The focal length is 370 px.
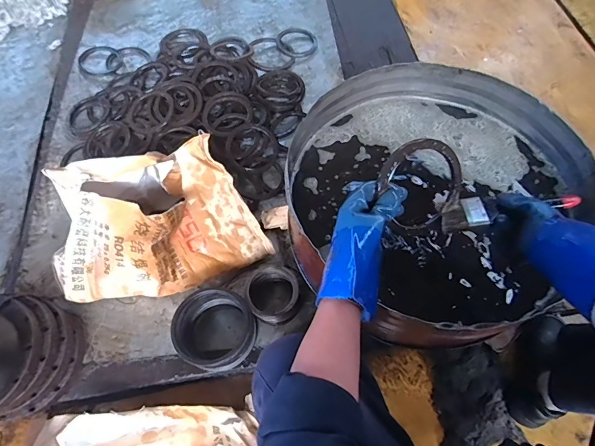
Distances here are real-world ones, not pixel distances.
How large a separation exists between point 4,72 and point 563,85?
5.855 feet

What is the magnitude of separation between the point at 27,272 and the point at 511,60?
4.922 feet

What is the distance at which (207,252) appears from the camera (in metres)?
0.909

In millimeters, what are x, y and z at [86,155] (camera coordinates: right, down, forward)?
(-608, -193, 1067)

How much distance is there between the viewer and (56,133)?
1.113 meters

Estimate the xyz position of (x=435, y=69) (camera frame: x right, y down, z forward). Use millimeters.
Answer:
(291, -324, 783)

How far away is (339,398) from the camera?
0.381 metres

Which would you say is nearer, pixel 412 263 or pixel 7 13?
pixel 412 263

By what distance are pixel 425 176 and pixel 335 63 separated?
654 mm

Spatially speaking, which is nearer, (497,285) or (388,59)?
(497,285)

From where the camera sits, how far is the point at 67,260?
2.726 feet

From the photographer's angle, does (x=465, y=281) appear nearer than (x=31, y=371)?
Yes

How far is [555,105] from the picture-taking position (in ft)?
3.526

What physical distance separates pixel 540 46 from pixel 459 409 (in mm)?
1077

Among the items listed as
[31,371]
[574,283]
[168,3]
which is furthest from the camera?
[168,3]

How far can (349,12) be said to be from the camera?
1.331 meters

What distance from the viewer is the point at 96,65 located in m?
1.245

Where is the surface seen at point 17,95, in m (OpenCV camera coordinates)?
(-0.928, -0.422, 1.226)

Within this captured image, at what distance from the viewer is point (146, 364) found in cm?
84.2

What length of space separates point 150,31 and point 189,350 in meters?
1.163

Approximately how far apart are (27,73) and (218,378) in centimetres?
121.9

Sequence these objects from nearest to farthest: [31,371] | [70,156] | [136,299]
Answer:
[31,371] < [136,299] < [70,156]

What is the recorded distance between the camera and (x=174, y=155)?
925mm
